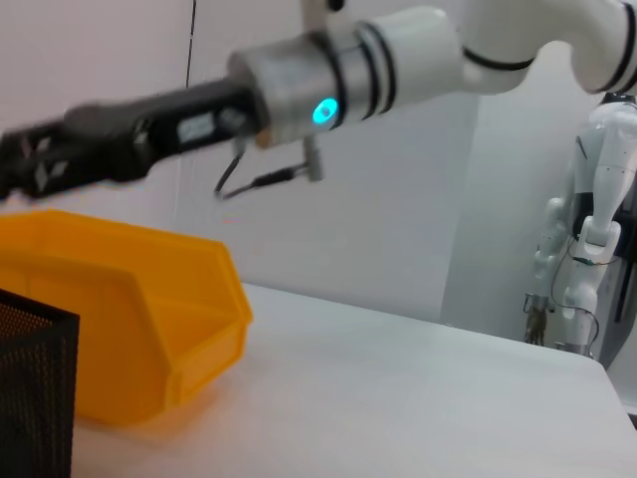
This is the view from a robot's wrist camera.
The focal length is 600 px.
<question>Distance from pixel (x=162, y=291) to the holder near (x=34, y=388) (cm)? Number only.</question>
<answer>22.8</answer>
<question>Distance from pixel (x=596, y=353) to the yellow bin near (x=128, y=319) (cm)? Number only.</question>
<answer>186.5</answer>
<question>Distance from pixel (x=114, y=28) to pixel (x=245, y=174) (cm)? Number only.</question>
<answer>25.7</answer>
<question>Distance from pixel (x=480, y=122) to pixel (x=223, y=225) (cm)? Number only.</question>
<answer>184.3</answer>
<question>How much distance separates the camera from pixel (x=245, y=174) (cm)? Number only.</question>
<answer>86.0</answer>
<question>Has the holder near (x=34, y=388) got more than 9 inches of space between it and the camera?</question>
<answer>Yes</answer>
